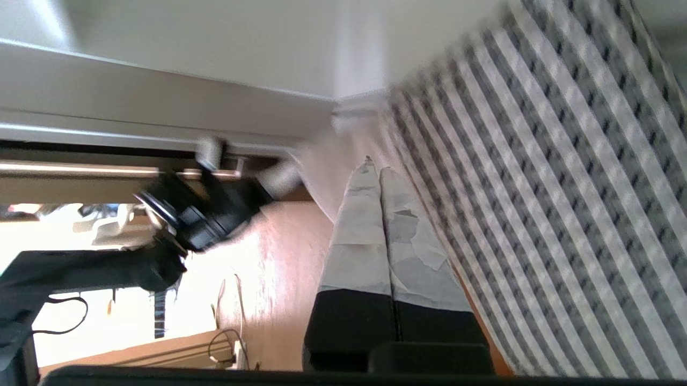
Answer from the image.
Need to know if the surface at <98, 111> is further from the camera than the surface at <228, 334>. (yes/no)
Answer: No
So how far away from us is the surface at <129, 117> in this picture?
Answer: 56.5 cm
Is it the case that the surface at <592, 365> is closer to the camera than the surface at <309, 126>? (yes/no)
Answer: Yes
